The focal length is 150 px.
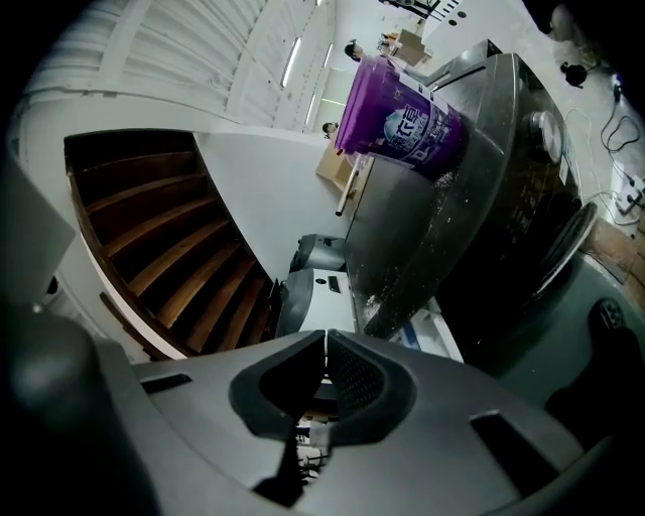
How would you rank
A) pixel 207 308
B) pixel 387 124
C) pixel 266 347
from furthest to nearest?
1. pixel 207 308
2. pixel 387 124
3. pixel 266 347

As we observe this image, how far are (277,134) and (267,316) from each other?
2.064 meters

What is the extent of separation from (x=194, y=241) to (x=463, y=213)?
61.17 inches

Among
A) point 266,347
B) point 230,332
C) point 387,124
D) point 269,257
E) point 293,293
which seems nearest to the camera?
point 266,347

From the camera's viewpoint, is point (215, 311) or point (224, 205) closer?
point (215, 311)

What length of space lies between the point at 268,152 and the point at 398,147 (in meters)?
1.537

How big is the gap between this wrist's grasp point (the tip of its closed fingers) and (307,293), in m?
0.531

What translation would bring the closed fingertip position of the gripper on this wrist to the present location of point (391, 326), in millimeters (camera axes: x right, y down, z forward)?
(117, 65, 127)

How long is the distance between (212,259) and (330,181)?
1369 millimetres

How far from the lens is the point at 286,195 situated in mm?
1467

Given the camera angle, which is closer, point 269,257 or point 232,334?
point 232,334

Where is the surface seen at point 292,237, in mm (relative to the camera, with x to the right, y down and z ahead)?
(-385, -216, 1697)

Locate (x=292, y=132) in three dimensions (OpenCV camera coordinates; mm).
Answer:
(-456, -1663, 1691)

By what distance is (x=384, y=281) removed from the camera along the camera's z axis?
0.982 ft

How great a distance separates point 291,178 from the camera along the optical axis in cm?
139.7

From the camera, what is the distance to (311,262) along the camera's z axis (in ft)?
3.925

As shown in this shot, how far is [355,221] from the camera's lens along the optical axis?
0.625 metres

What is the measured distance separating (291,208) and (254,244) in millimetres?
630

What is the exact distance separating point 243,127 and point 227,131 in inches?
18.33

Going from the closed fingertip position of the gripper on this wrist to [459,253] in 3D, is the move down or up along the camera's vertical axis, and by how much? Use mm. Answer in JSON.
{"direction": "up", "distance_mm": 56}

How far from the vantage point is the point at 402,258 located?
0.838 ft

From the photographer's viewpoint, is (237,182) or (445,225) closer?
(445,225)

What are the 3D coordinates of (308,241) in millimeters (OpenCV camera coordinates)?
(-155, -131, 1315)

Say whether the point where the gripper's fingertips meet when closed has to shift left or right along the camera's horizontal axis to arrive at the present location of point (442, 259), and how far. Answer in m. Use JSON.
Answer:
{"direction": "right", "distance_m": 0.154}

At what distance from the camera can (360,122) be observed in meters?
0.153

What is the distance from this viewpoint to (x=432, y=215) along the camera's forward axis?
0.198 metres

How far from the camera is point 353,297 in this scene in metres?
0.447
